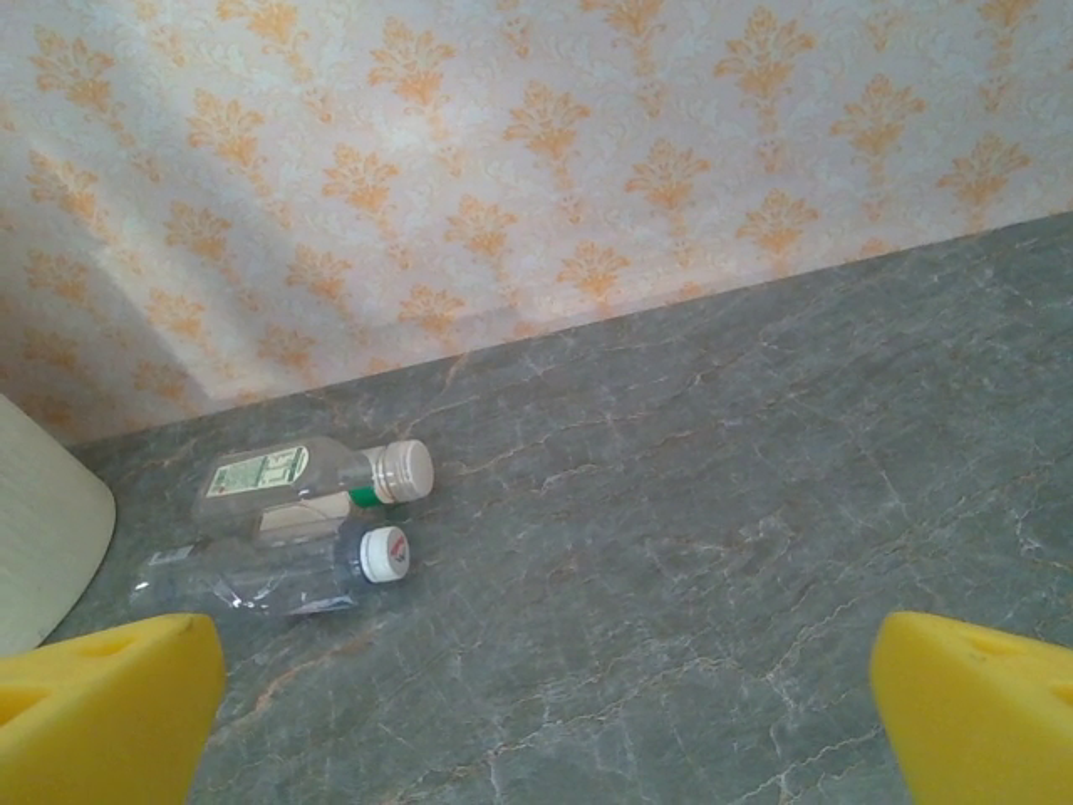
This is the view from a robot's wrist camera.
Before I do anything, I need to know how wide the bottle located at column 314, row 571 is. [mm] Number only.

46

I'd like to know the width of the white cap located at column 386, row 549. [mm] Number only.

29

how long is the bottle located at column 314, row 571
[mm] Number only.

185

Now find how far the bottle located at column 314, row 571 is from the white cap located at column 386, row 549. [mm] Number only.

47

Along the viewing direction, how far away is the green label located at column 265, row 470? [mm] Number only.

446

